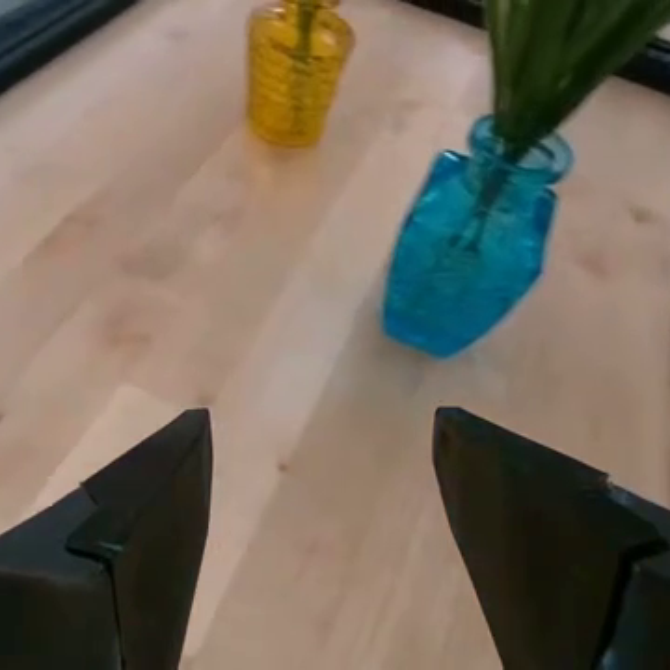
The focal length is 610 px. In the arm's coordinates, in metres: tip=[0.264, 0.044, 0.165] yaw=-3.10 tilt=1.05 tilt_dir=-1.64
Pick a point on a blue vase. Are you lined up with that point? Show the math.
Blue vase: at (466, 261)
Going straight down, the gripper lands at: (215, 663)
Gap right in the picture ≈ 0.105 m
Gap up in the picture ≈ 0.161 m
Picture right, in the arm's axes = (cos(yaw), sin(yaw)) = (cos(-3.10), sin(-3.10)) = (-0.999, -0.042)
Picture up, in the arm's axes = (-sin(yaw), cos(yaw)) = (0.042, -0.999)
Move = gap right × picture right + gap up × picture up = 0.105 × (-0.999, -0.042) + 0.161 × (0.042, -0.999) = (-0.098, -0.165) m
Target = tip + move = (0.264, 0.044) + (-0.098, -0.165) = (0.166, -0.121) m
Length of the move = √((-0.098)² + (-0.165)²) = 0.192 m
Lined up (within 0.02 m)? 0.192 ≥ 0.02, so no
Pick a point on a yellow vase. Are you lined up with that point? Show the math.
Yellow vase: at (291, 69)
Going straight down, the gripper lands at: (215, 663)
Gap right in the picture ≈ 0.027 m
Gap up in the picture ≈ 0.351 m
Picture right, in the arm's axes = (cos(yaw), sin(yaw)) = (cos(-3.10), sin(-3.10)) = (-0.999, -0.042)
Picture up, in the arm's axes = (-sin(yaw), cos(yaw)) = (0.042, -0.999)
Move = gap right × picture right + gap up × picture up = 0.027 × (-0.999, -0.042) + 0.351 × (0.042, -0.999) = (-0.012, -0.352) m
Target = tip + move = (0.264, 0.044) + (-0.012, -0.352) = (0.252, -0.308) m
Length of the move = √((-0.012)² + (-0.352)²) = 0.352 m
Lined up (within 0.02 m)? 0.352 ≥ 0.02, so no
